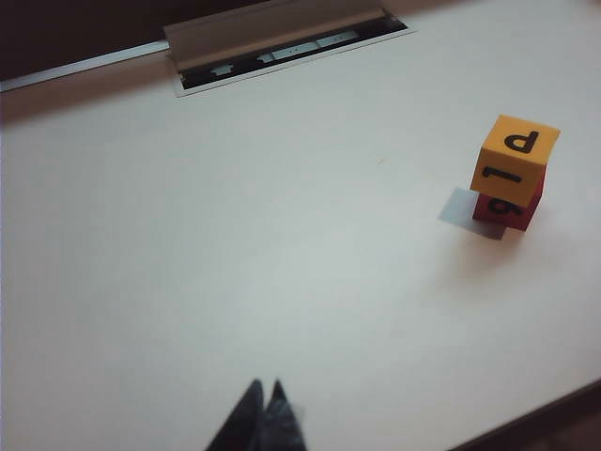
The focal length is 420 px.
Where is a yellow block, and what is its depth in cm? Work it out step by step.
Position in the image: (518, 145)
Endpoints: (501, 198), (527, 121)
Span in the image = sqrt((527 - 501)^2 + (198 - 121)^2) = 81 px
Physical span ≈ 6.9 cm
Depth = focal length * physical span / span in the image = 420 * 6.9 / 81 = 35.8 cm
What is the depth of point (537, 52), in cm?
63.7
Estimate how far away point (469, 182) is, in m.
0.468
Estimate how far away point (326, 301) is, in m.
0.387
